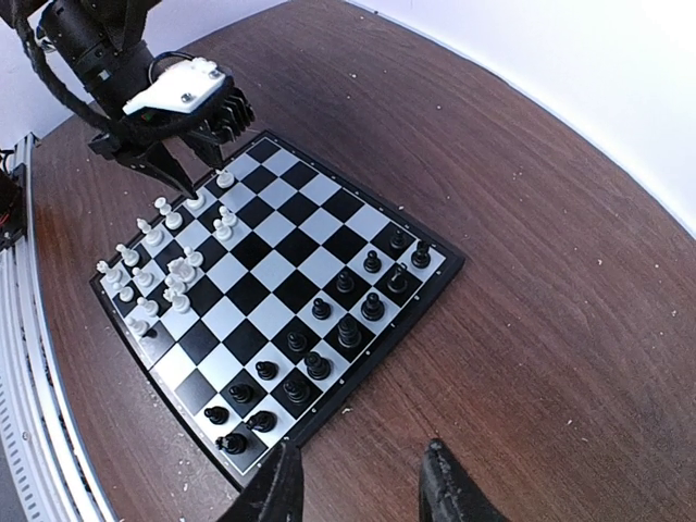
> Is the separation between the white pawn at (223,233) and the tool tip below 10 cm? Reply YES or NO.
NO.
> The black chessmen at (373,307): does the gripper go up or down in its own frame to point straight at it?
Go down.
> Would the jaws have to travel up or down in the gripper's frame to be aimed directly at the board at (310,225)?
In gripper coordinates, pointing straight at the board at (310,225) requires the gripper to move down.
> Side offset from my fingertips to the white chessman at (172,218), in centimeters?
Probably 19.6 cm left.
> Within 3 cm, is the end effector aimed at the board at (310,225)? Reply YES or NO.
NO.
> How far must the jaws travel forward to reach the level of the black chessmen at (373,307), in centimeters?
19.5 cm more.
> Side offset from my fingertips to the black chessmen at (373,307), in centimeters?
Something like 1.4 cm right.
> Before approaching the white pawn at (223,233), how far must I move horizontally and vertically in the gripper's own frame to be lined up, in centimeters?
Move the gripper 13.2 cm left and 3.2 cm down.
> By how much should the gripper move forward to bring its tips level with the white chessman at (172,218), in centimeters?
It's 28.5 cm.
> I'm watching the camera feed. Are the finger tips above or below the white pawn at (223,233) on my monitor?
The finger tips appear below the white pawn at (223,233) in the frame.
